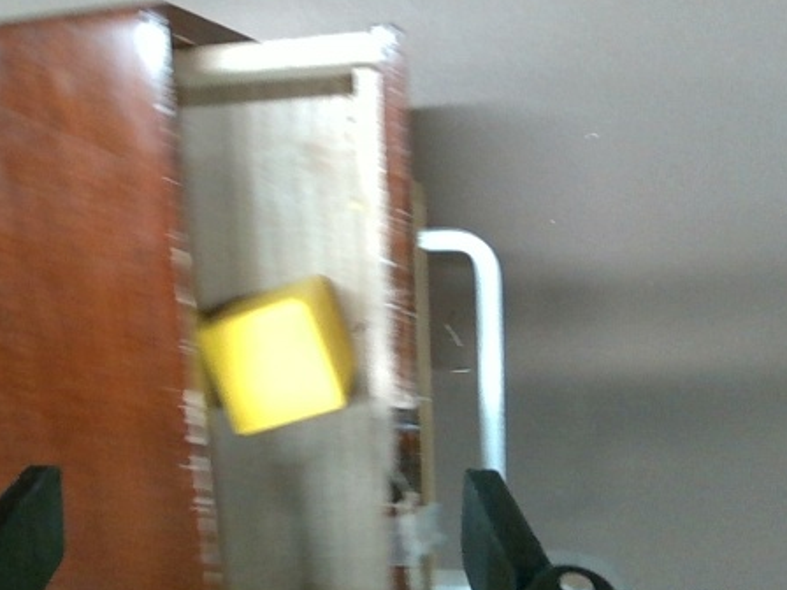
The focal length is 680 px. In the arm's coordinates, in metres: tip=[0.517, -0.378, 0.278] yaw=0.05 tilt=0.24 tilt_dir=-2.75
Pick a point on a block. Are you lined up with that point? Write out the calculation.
Block: pixel (276, 350)
Spot straight below the gripper: (354, 316)
Offset right in the image: about -0.026 m
Offset up in the image: about -0.005 m
Image right, in the arm's axes = (cos(yaw), sin(yaw)) = (cos(0.05), sin(0.05)) = (0.999, 0.050)
Image up, in the arm's axes = (-sin(yaw), cos(yaw)) = (-0.050, 0.999)
Move = offset right * image right + offset up * image up = -0.026 * (0.999, 0.050) + (-0.005) * (-0.050, 0.999) = (-0.026, -0.006) m
Target = tip + move = (0.517, -0.378) + (-0.026, -0.006) = (0.491, -0.384) m
Distance to move = sqrt((-0.026)^2 + (-0.006)^2) = 0.027 m
Lined up (within 0.02 m)? 0.027 >= 0.02, so no
